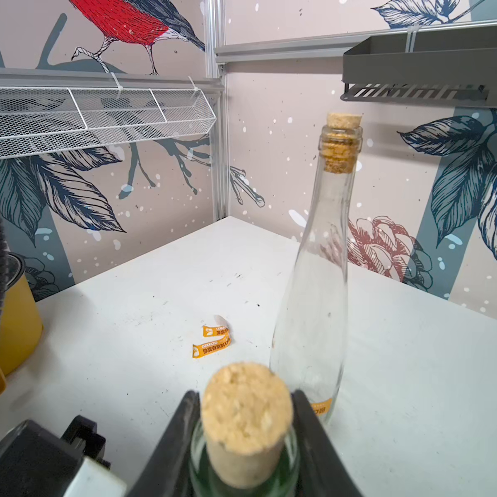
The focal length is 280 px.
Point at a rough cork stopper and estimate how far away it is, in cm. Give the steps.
Position in the image: (341, 135)
Edges: (320, 141), (360, 146)
Apparent size = sqrt((360 - 320)^2 + (146 - 141)^2) = 40 px
Actual size: about 2.7 cm
Distance from the camera = focal length * actual size / apparent size = 280 * 2.7 / 40 = 18.9 cm
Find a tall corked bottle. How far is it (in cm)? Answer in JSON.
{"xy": [311, 330], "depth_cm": 24.0}
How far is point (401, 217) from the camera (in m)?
0.59
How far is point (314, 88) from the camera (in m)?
0.62
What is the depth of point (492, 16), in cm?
41.9
